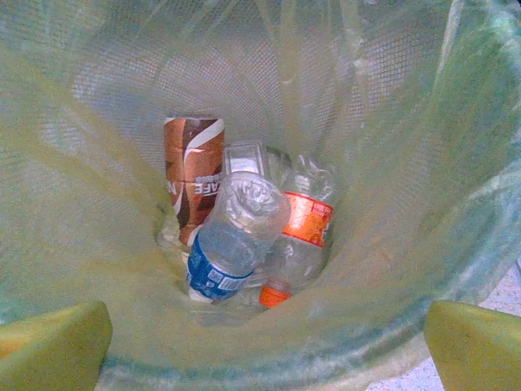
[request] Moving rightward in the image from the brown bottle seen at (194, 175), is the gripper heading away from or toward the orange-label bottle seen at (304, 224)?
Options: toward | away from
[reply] toward
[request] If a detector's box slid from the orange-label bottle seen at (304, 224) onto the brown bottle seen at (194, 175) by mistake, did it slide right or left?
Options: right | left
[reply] left
